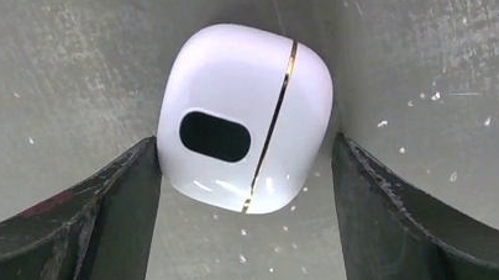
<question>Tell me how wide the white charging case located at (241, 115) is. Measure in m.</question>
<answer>I'd put it at 0.044 meters.</answer>
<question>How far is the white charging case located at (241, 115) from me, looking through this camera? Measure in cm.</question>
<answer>Close to 12.5 centimeters.</answer>
